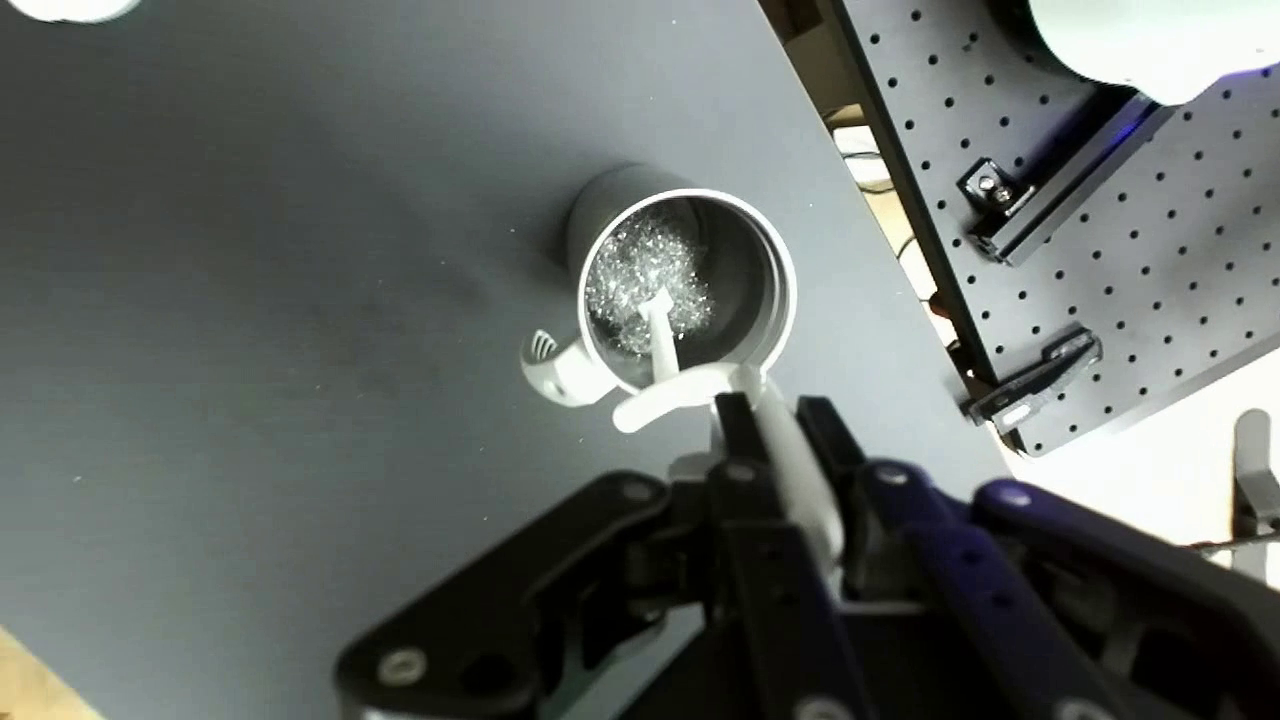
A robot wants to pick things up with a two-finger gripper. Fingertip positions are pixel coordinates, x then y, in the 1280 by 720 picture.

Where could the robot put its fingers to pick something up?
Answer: [[1018, 343], [1055, 410]]

